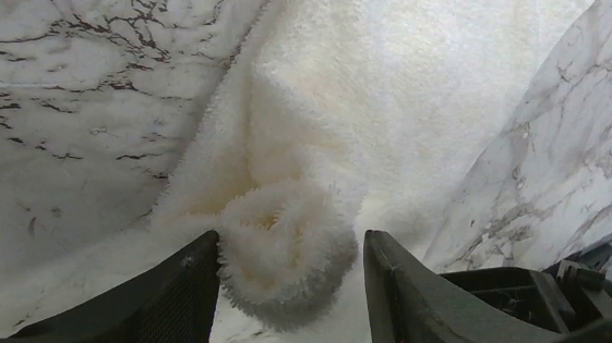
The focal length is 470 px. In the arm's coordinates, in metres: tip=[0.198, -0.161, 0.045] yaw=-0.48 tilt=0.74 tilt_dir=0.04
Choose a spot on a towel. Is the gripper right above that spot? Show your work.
Towel: at (421, 11)
Going straight down, the gripper lands at: (291, 239)
Gap right in the picture ~ 0.071 m
Gap up in the picture ~ 0.058 m
Picture right, in the arm's axes = (cos(yaw), sin(yaw)) = (cos(-0.48), sin(-0.48)) = (0.887, -0.462)
Picture up, in the arm's axes = (-sin(yaw), cos(yaw)) = (0.462, 0.887)
Move = gap right * picture right + gap up * picture up = 0.071 * (0.887, -0.462) + 0.058 * (0.462, 0.887) = (0.090, 0.019) m
Target = tip + move = (0.198, -0.161) + (0.090, 0.019) = (0.288, -0.142) m
Distance to move = sqrt(0.090**2 + 0.019**2) = 0.092 m
Lined up (within 0.02 m)? 0.092 >= 0.02, so no
